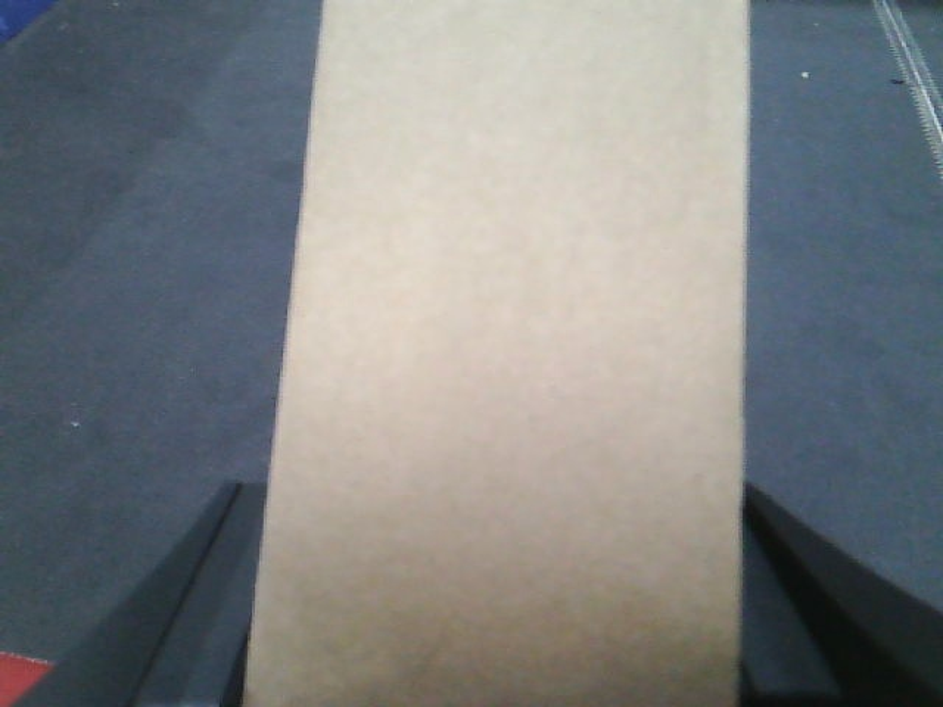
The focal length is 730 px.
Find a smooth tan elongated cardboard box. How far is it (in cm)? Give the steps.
Pixel: (516, 293)
Opposite edges: (284, 350), (743, 357)
Apparent span = √((743 − 284)² + (357 − 350)²) = 459 px
Actual span ≈ 5.0 cm
Distance = focal length × actual span ÷ apparent span = 730 × 5.0 ÷ 459 = 8.0 cm
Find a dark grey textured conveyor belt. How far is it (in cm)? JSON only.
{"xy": [134, 293], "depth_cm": 53.5}
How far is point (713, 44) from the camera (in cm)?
8.3
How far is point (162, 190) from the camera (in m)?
0.62
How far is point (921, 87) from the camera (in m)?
0.76
